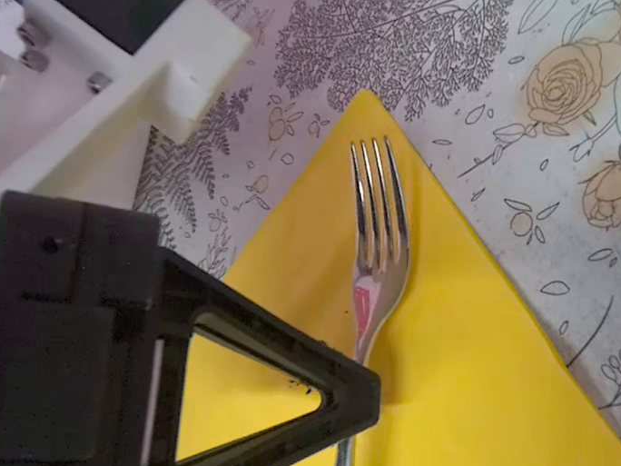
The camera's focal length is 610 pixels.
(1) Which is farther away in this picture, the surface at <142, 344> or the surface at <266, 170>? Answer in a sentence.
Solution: Between the surface at <142, 344> and the surface at <266, 170>, the one lying at greater depth is the surface at <266, 170>.
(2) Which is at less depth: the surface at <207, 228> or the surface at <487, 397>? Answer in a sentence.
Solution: From the camera's viewpoint, the closer of the surface at <207, 228> and the surface at <487, 397> is the surface at <487, 397>.
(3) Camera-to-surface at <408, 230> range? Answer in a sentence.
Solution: The distance from the camera to the surface at <408, 230> is 21.3cm.
